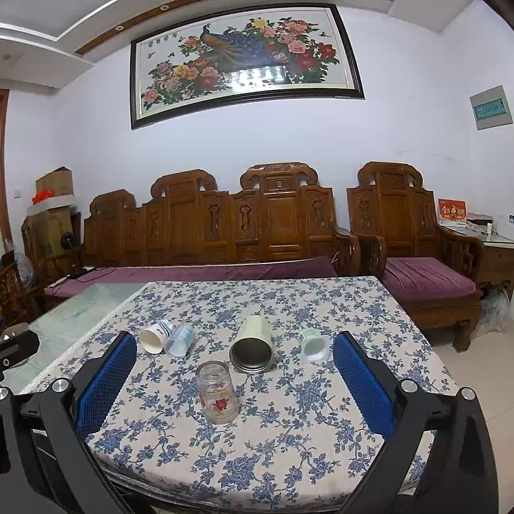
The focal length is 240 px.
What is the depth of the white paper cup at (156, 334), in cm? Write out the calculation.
Real span ≈ 6.1 cm
Endpoints: (151, 325), (163, 347)
Span in pixels = √((163 - 151)² + (347 - 325)²) = 25 px
Depth = focal length · real span / span in pixels = 240 · 6.1 / 25 = 58.6 cm
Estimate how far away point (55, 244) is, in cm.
171.7
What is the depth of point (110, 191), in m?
1.88
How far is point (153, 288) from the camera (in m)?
1.00
